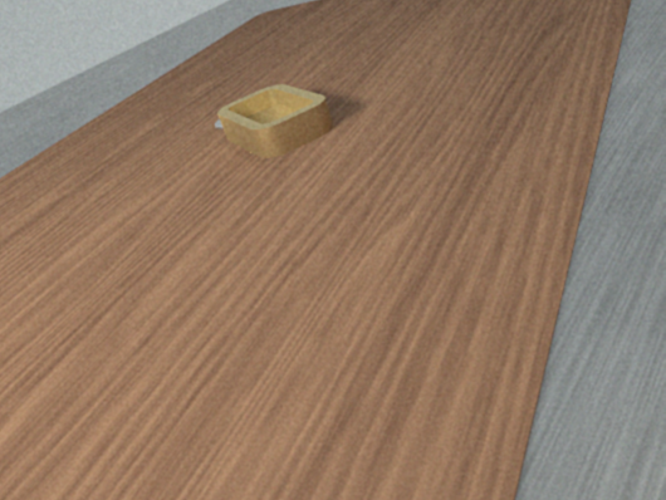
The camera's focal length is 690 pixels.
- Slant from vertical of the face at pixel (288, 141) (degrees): 0
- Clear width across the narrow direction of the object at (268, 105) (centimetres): 3.4
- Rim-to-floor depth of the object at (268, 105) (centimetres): 1.1
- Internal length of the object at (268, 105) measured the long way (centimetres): 6.5
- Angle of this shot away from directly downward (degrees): 61
